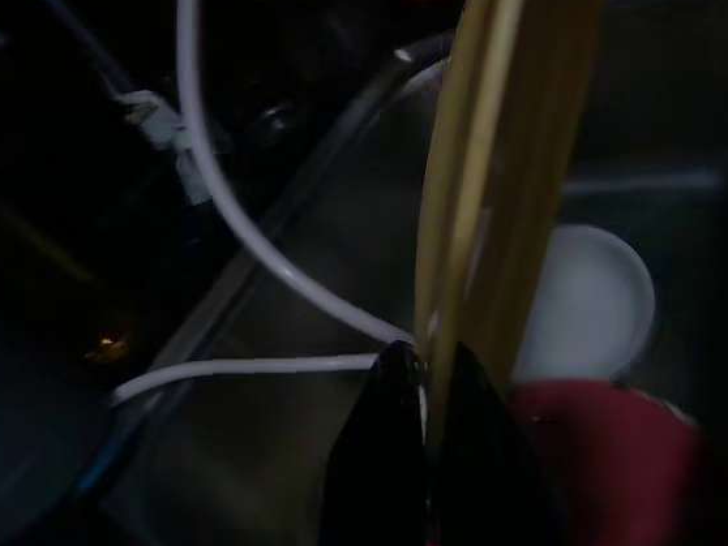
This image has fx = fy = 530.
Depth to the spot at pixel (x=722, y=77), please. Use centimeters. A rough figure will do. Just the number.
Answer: 41
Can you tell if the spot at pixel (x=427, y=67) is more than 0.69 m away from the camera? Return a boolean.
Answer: false
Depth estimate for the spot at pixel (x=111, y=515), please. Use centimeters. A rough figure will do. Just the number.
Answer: 32
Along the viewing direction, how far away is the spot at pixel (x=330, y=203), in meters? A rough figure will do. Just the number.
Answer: 0.48
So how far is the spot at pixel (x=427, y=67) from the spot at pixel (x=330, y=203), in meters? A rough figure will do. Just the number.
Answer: 0.19
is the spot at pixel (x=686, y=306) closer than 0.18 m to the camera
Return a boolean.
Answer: false
